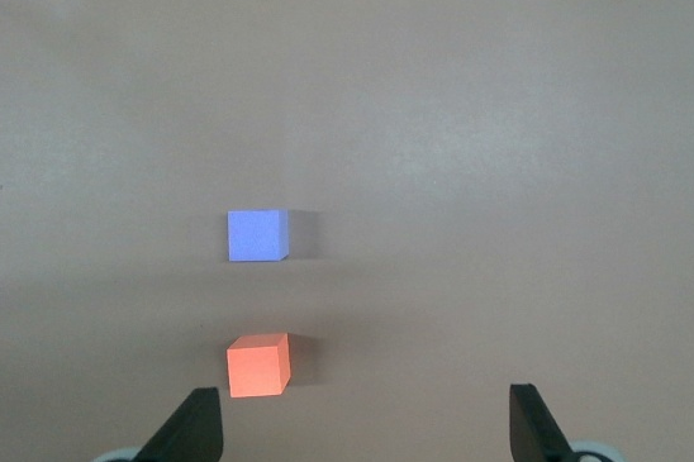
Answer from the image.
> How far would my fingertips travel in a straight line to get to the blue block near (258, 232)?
446 millimetres
